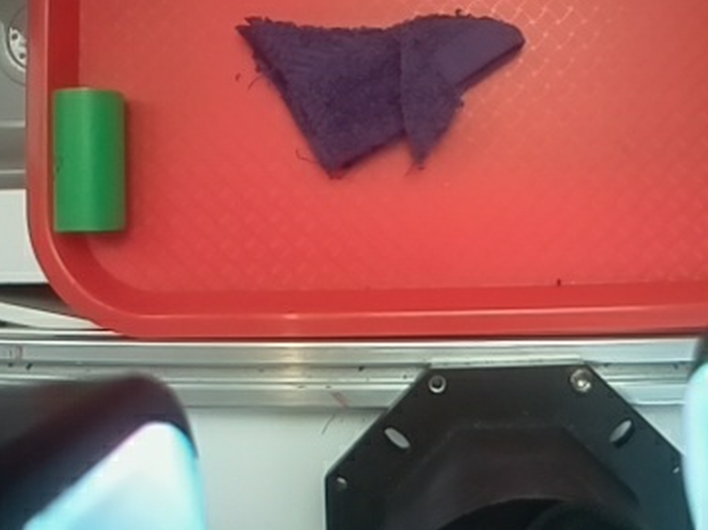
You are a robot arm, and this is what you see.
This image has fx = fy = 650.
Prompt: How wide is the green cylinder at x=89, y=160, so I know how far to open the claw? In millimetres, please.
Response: Roughly 28 millimetres

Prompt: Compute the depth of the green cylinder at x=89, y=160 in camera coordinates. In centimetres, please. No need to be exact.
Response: Roughly 26 centimetres

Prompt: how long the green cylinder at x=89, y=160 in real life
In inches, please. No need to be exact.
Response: Roughly 2 inches

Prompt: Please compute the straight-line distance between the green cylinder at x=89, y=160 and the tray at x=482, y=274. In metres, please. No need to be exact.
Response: Roughly 0.17 metres

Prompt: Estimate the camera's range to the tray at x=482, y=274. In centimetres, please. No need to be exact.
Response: Roughly 29 centimetres

